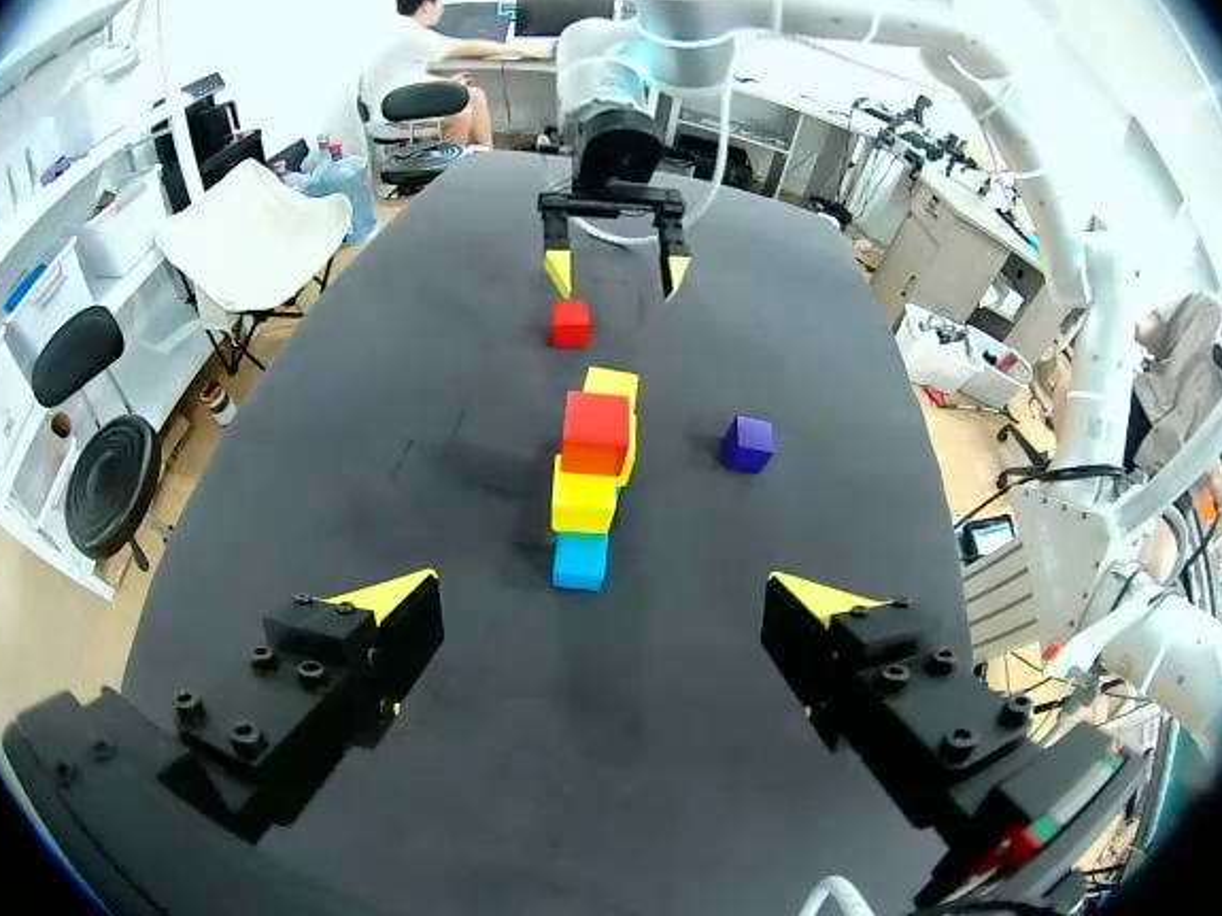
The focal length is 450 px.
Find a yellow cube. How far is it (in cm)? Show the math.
Pixel: (583, 496)
Edge pixels: (554, 493), (615, 498)
Span in the image = √((615 − 554)² + (498 − 493)²) = 61 px
Physical span ≈ 3.0 cm
Distance from the camera = focal length × physical span ÷ span in the image = 450 × 3.0 ÷ 61 = 22.1 cm
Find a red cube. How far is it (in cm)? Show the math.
Pixel: (596, 426)
Edge pixels: (593, 472), (599, 394)
Span in the image = √((599 − 593)² + (472 − 394)²) = 78 px
Physical span ≈ 3.8 cm
Distance from the camera = focal length × physical span ÷ span in the image = 450 × 3.8 ÷ 78 = 21.9 cm
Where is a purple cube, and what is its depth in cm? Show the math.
Pixel: (747, 447)
Edge pixels: (743, 471), (753, 419)
Span in the image = √((753 − 743)² + (471 − 419)²) = 53 px
Physical span ≈ 4.1 cm
Distance from the camera = focal length × physical span ÷ span in the image = 450 × 4.1 ÷ 53 = 34.8 cm
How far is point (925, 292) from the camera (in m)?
1.570
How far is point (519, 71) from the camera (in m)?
2.238
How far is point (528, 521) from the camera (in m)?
0.299
